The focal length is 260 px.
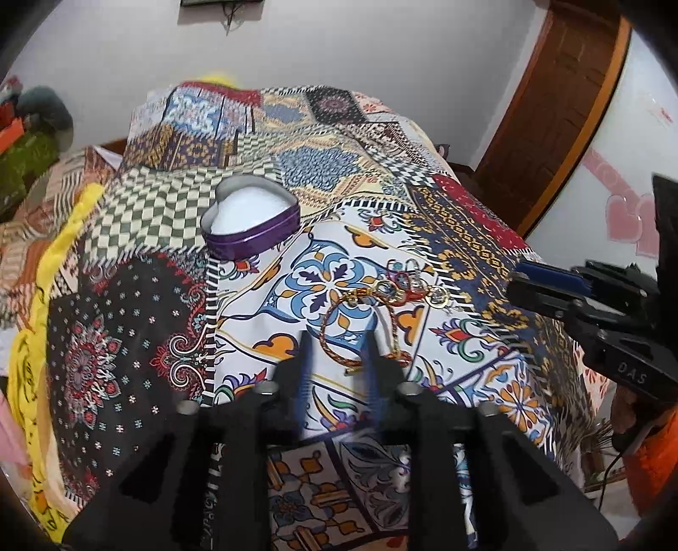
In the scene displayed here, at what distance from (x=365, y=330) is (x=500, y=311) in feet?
0.409

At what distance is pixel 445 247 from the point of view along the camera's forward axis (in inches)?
9.86

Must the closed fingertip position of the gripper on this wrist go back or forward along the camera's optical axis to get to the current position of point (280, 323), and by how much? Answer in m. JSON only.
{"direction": "forward", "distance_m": 0.035}

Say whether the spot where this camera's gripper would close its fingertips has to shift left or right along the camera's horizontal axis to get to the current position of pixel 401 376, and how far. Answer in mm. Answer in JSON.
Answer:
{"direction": "right", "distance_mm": 23}

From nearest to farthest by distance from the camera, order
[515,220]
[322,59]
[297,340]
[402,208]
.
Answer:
[297,340]
[402,208]
[322,59]
[515,220]

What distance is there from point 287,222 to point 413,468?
23.5 centimetres

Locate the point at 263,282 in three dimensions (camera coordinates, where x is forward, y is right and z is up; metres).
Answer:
(0.217, -0.066, -0.008)

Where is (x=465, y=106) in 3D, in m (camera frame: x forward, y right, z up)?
(1.508, 0.945, 1.260)

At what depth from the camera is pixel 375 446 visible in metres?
0.103

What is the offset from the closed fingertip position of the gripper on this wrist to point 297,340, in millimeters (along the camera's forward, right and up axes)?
(23, -26, -6)

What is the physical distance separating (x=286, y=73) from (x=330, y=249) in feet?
4.501

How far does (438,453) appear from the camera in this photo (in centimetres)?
5.0

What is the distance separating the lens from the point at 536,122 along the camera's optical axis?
1269 mm

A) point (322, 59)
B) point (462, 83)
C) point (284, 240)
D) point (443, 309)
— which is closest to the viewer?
point (443, 309)

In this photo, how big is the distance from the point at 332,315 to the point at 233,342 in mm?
70

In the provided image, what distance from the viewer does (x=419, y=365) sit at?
0.466ft

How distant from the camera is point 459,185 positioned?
1.398 feet

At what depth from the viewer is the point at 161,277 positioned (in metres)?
0.202

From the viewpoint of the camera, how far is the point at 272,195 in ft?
0.891

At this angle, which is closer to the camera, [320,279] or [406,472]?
[406,472]

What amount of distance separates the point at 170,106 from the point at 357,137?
416mm

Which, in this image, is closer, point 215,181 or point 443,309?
point 443,309

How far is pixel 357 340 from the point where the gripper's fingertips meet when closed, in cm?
3.0

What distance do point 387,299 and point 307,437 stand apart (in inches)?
4.51

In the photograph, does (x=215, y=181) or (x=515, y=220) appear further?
(x=515, y=220)

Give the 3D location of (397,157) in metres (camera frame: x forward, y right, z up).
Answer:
(0.529, 0.128, 0.258)

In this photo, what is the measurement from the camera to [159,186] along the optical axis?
0.267 metres
